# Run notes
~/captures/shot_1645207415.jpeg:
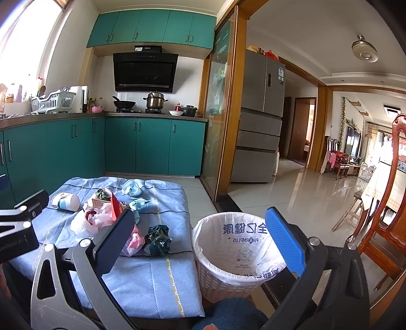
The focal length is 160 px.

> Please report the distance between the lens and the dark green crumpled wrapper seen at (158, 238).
0.27 metres.
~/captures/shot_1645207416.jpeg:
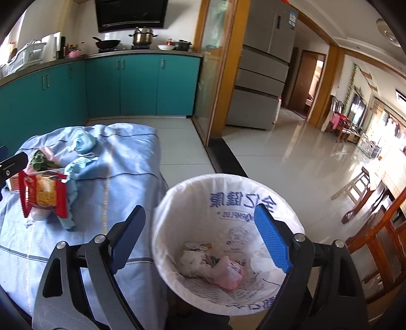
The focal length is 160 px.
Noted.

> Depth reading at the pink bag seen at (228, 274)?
0.27 metres.
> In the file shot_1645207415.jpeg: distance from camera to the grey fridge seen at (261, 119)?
1.88 metres.
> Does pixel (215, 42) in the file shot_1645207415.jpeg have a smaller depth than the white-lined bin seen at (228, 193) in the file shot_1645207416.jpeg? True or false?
False.
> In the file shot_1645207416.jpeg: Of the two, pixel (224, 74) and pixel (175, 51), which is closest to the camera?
Pixel (224, 74).
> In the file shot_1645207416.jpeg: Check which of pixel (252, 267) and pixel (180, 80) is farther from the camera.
Pixel (180, 80).
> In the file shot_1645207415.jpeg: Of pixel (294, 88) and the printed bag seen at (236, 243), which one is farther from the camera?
Pixel (294, 88).
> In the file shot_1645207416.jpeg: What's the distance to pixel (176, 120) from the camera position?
1.74 metres.
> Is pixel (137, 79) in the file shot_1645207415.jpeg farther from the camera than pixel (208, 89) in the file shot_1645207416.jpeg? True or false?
True.
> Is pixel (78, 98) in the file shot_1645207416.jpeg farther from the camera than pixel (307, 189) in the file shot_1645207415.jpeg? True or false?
False.
